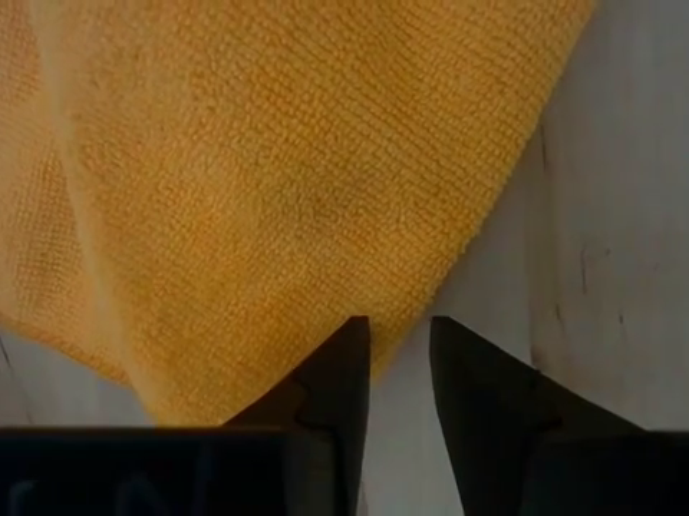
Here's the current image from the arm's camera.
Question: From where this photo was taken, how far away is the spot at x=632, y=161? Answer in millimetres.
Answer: The camera is 96 mm from the spot at x=632, y=161.

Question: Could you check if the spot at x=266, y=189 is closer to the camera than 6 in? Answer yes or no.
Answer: Yes

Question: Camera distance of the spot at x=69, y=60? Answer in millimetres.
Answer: Somewhere near 101 mm.

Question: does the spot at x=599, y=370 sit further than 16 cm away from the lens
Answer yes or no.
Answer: No

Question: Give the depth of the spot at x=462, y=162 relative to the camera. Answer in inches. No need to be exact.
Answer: The camera is 4 in from the spot at x=462, y=162.

